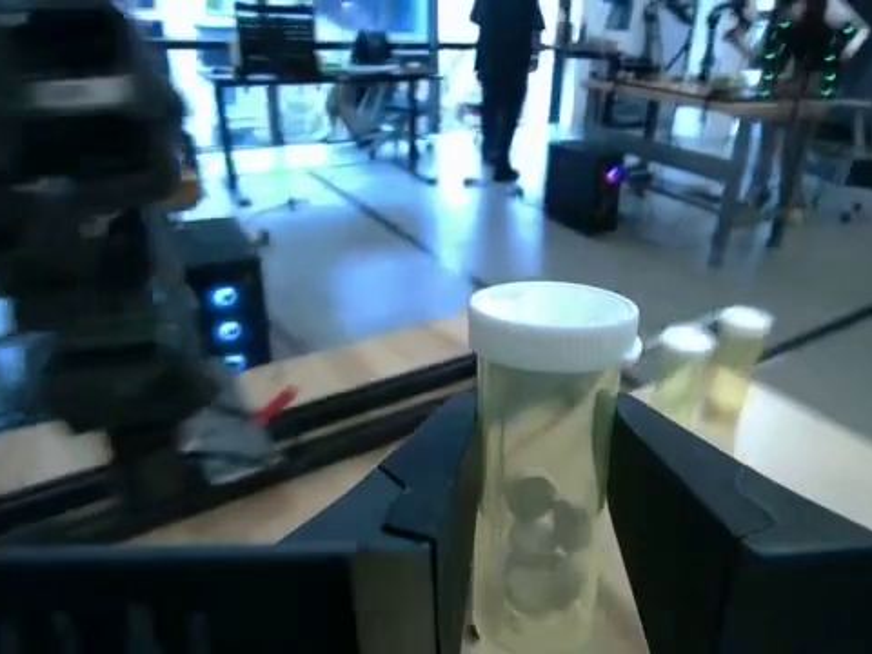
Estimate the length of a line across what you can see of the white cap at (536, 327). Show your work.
Actual size ~ 2.5 cm
Endpoints: (469, 327), (636, 327)
Apparent size = 636 - 469 = 167 px
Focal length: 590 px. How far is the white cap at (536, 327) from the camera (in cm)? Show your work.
Depth = focal length * actual size / apparent size = 590 * 2.5 / 167 = 8.8 cm
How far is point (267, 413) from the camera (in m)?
0.518
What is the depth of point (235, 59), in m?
3.294
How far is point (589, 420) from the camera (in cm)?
8.9
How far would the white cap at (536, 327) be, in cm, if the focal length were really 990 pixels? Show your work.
Depth = focal length * actual size / apparent size = 990 * 2.5 / 167 = 14.8 cm
